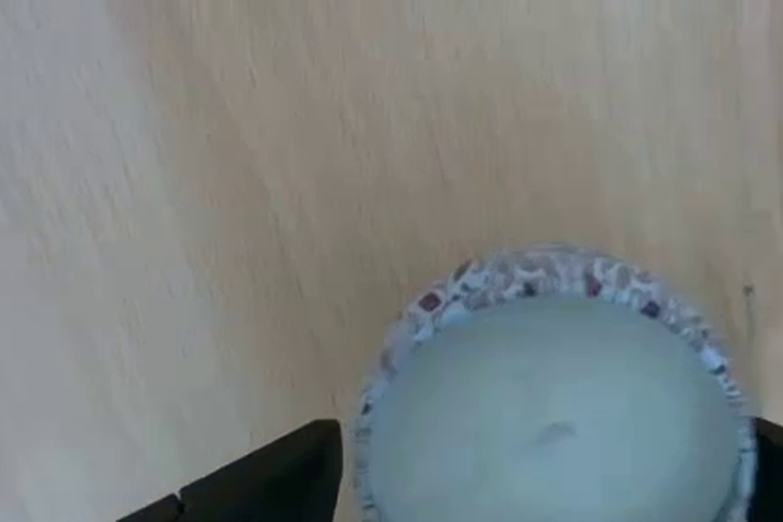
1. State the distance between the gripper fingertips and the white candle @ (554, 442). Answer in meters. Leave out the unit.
0.018
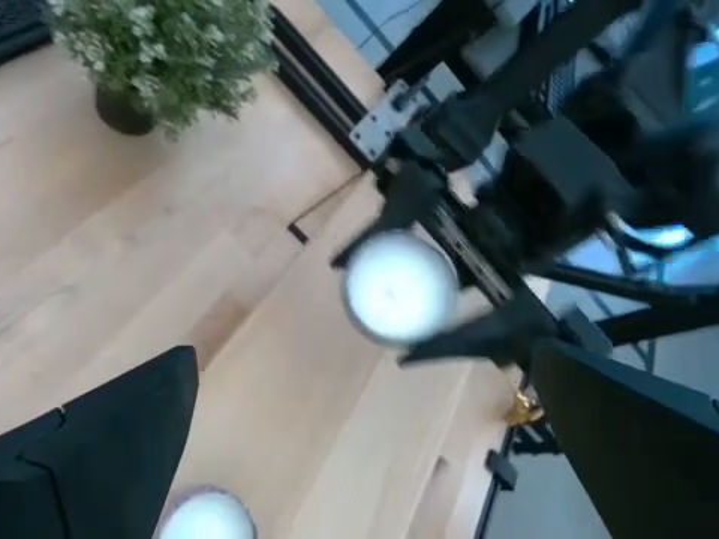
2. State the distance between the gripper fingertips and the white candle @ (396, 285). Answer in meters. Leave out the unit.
0.149
